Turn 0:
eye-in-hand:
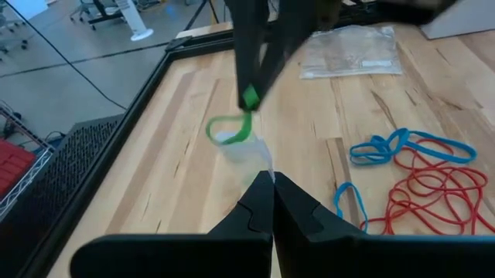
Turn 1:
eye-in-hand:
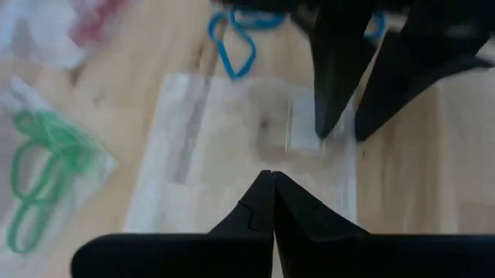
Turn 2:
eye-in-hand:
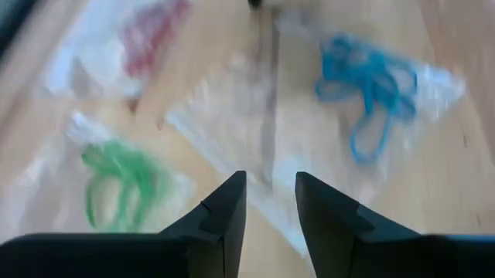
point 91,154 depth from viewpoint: 22.1cm
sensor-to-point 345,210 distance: 7.1cm
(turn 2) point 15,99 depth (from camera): 28.1cm
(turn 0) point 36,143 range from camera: 105.1cm
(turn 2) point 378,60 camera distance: 19.9cm
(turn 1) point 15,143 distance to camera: 21.2cm
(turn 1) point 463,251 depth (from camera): 3.5cm
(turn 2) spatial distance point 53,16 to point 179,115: 28.8cm
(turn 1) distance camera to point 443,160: 16.7cm
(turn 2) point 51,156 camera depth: 23.2cm
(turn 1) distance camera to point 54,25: 26.7cm
